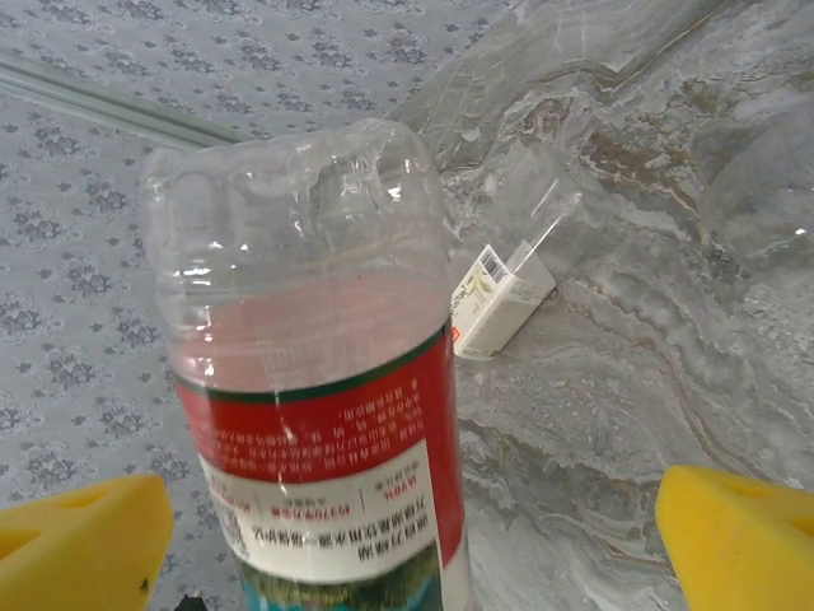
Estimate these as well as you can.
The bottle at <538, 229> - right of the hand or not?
yep
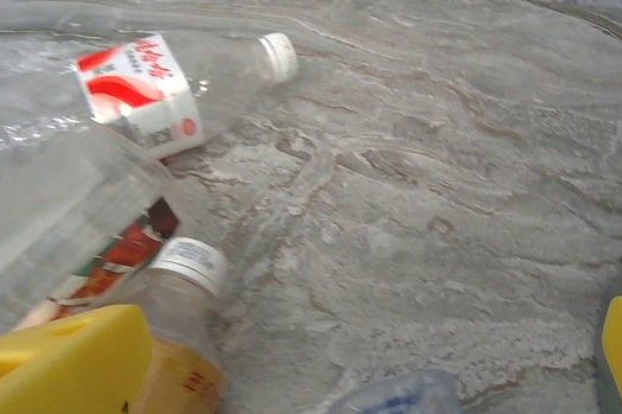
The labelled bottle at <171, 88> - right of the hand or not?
nope
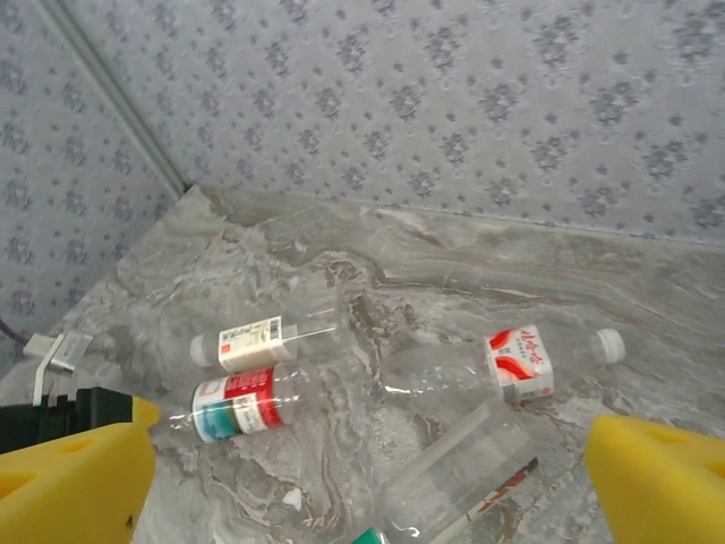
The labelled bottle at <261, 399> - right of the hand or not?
nope
